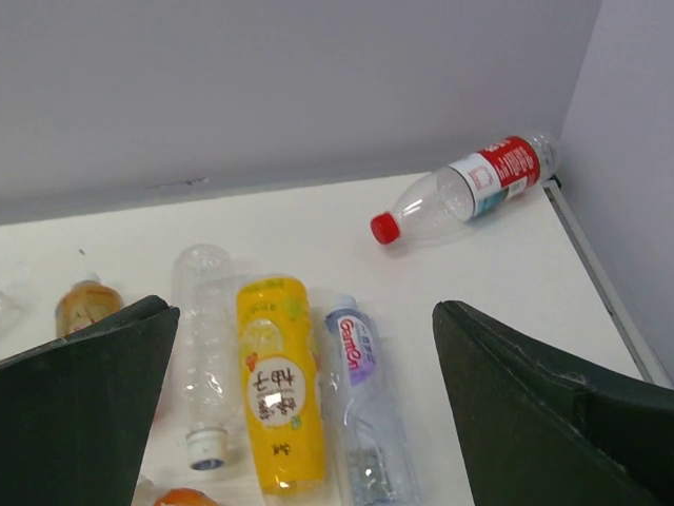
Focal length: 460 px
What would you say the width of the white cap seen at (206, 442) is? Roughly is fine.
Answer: 0.03 metres
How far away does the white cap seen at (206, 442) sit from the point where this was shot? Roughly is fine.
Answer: 0.35 metres
